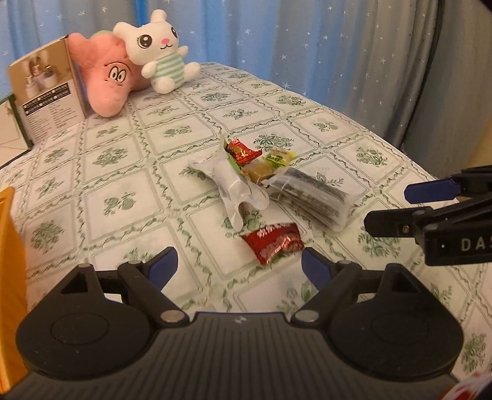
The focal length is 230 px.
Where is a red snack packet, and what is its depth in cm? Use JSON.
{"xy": [272, 243], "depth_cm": 17.3}
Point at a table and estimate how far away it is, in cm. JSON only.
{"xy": [129, 172], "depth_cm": 25.0}
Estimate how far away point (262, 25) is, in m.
0.603
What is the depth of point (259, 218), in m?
0.208
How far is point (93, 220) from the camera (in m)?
0.203
